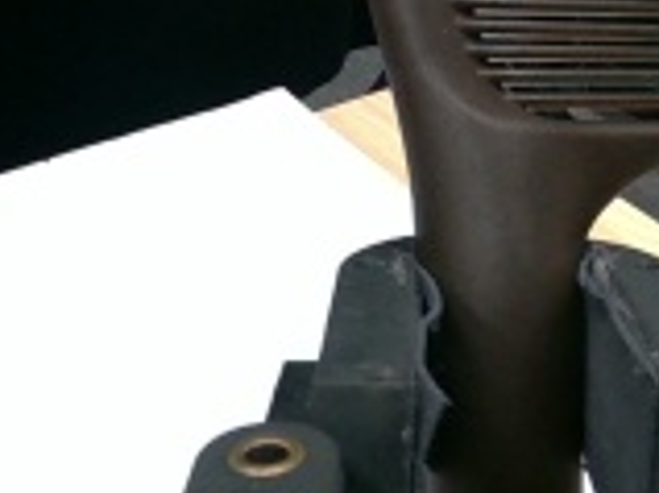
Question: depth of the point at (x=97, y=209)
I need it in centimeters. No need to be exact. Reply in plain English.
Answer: The depth of the point at (x=97, y=209) is 39 centimeters.

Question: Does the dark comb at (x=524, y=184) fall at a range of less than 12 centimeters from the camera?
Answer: Yep

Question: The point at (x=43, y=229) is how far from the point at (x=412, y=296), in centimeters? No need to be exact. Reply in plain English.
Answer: A straight line from the point at (x=412, y=296) to the point at (x=43, y=229) would be 31 centimeters long.

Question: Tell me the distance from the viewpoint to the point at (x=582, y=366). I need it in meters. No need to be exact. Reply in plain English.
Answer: Along the camera's viewing axis, the point at (x=582, y=366) is 0.10 meters out.

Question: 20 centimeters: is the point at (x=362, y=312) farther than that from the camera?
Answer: Nope

